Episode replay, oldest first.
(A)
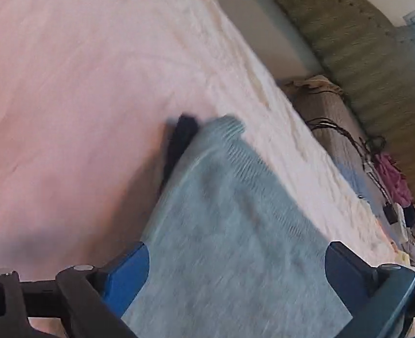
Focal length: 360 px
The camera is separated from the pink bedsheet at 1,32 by 184 millimeters.
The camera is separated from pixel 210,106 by 367 millimeters.
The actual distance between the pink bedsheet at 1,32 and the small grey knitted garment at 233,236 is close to 216 millimeters.
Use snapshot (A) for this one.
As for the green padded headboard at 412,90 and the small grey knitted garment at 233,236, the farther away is the green padded headboard.
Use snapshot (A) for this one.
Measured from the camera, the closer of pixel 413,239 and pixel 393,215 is pixel 393,215.
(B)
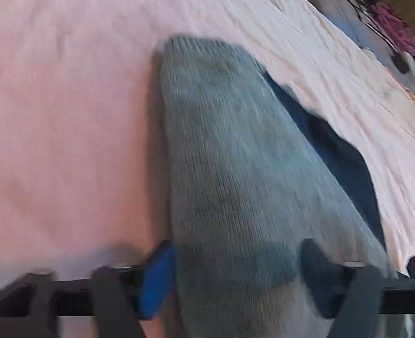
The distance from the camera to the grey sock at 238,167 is 186 millimeters.
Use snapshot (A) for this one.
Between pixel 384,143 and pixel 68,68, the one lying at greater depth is pixel 384,143.
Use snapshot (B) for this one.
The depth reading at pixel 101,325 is 72 millimeters.
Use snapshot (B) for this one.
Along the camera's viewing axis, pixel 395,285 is 86 millimeters out.
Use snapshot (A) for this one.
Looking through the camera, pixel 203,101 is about 360 millimeters away.
